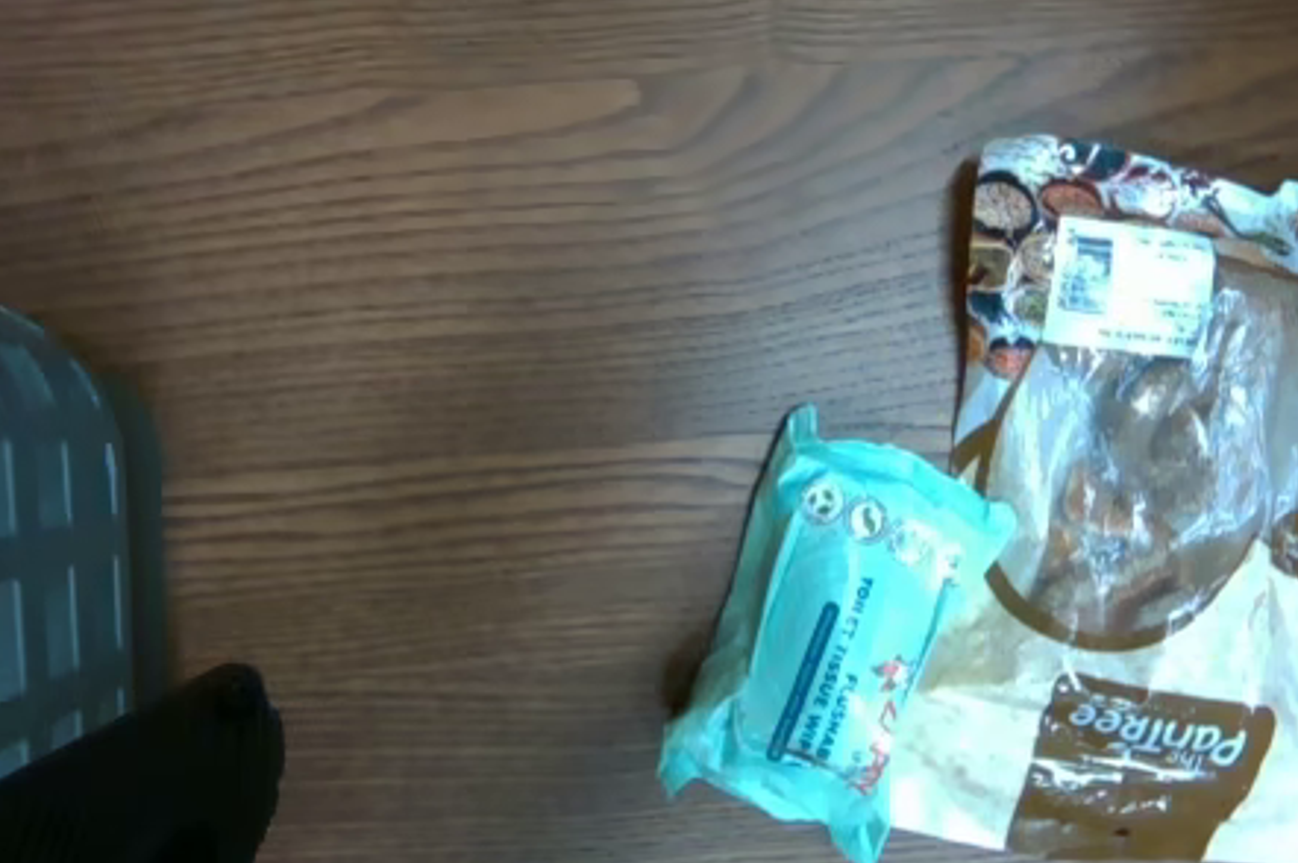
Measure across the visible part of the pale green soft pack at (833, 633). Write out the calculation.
True size ≈ 11.6 cm
Opposite edges: (762, 805), (909, 453)
Apparent size = √((909 - 762)² + (805 - 453)²) = 381 px
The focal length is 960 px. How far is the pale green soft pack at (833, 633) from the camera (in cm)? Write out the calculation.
Distance = focal length · true size / apparent size = 960 · 11.6 / 381 = 29.2 cm
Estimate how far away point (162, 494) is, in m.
0.311
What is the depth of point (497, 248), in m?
0.318
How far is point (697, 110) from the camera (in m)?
0.323
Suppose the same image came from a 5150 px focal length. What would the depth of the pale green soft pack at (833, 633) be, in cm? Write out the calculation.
Distance = focal length · true size / apparent size = 5150 · 11.6 / 381 = 156.8 cm
